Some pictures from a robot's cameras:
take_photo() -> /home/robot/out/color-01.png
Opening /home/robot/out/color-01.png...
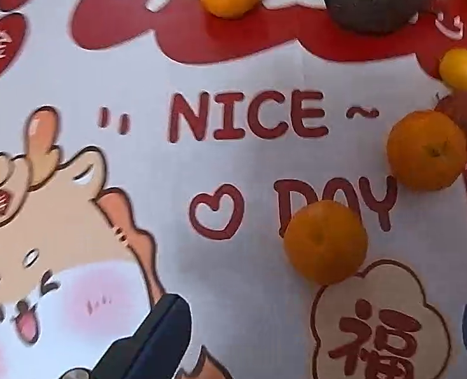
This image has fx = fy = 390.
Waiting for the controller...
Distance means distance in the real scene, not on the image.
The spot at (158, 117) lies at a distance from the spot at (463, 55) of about 19 centimeters.
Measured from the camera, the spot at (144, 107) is 23 centimeters away.
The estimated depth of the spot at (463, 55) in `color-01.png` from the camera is 21 centimeters.
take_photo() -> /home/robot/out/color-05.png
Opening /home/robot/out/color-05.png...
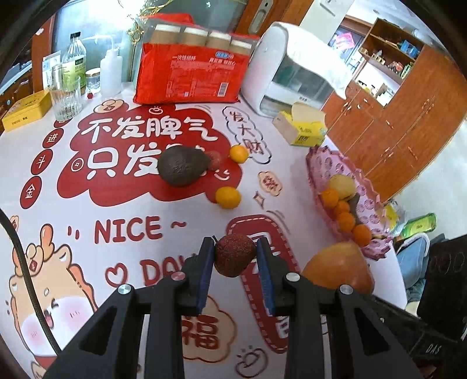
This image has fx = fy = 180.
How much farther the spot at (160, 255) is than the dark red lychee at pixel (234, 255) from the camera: 8 centimeters.
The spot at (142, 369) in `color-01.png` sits 9 centimeters from the camera.
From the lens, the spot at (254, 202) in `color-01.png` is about 21 centimeters away.
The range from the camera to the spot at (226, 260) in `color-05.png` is 11 centimeters.
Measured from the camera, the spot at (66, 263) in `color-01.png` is 20 centimeters away.
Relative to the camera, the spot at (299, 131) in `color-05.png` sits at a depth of 41 centimeters.
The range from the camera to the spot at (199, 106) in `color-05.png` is 41 centimeters.
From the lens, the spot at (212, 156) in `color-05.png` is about 28 centimeters away.
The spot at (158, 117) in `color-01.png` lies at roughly 23 centimeters from the camera.
